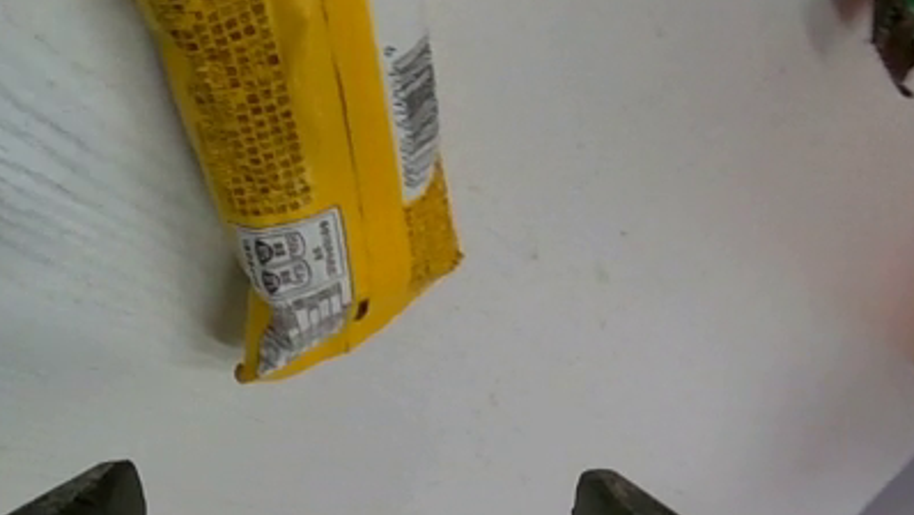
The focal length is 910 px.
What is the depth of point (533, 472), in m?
0.350
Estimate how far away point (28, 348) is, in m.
0.187
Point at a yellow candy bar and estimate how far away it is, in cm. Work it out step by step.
Location: (299, 95)
Endpoints: (172, 96), (422, 10)
Apparent size = √((422 − 172)² + (96 − 10)²) = 264 px
Real size ≈ 4.9 cm
Distance from the camera = focal length × real size / apparent size = 910 × 4.9 / 264 = 16.9 cm
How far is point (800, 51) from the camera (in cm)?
27.7
